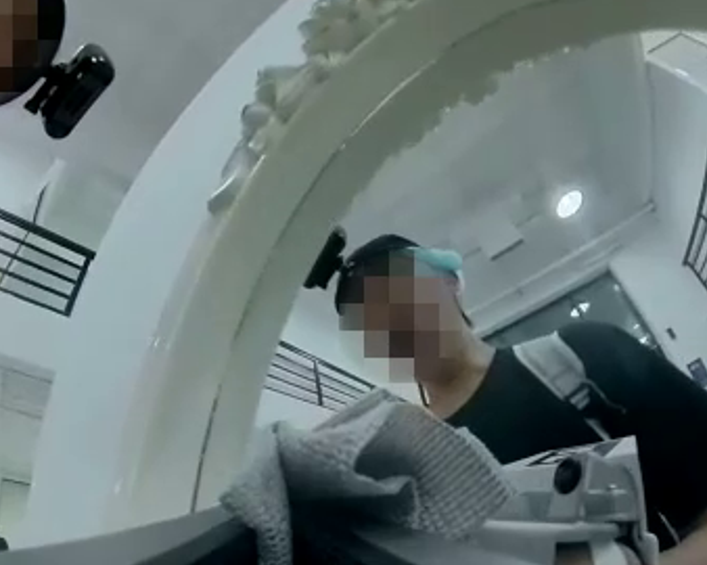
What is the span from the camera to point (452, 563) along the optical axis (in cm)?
5.6

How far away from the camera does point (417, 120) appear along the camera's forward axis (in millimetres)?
189

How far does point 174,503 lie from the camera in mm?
117

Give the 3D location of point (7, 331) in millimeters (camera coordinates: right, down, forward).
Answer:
(-2307, 208, 1354)

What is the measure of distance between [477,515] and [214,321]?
147mm

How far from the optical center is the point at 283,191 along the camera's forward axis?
0.173 m

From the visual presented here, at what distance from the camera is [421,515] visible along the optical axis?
0.085 meters

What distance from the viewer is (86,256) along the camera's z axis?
2318mm

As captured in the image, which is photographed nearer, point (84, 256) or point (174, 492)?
point (174, 492)

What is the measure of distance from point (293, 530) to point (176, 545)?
37 mm

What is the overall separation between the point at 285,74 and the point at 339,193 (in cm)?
8.1

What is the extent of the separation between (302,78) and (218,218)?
0.311 ft

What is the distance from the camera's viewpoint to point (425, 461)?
0.303ft

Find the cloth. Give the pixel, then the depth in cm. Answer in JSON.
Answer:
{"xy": [383, 459], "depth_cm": 9.2}

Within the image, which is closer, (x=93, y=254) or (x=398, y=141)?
(x=398, y=141)

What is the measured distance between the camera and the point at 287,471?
0.083m

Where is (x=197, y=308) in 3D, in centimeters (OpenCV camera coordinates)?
(-8.1, 1.2, 15.2)

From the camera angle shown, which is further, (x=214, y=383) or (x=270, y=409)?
(x=270, y=409)
